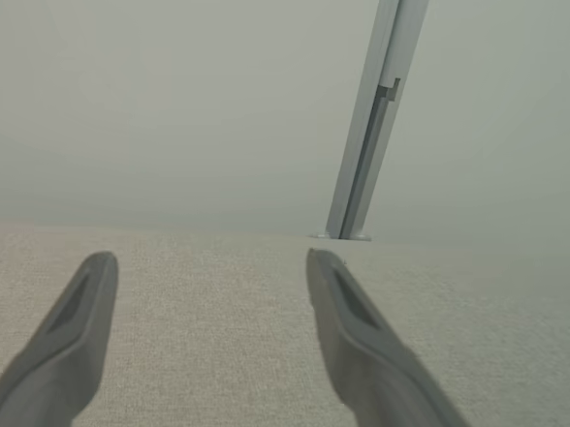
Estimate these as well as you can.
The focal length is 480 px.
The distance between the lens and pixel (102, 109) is 655 millimeters.
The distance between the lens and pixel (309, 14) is 680 millimeters.
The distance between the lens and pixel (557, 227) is 936 millimeters.
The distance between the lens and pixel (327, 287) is 94 millimeters.
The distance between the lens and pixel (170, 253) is 419 millimeters.
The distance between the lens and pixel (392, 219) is 870 millimeters.
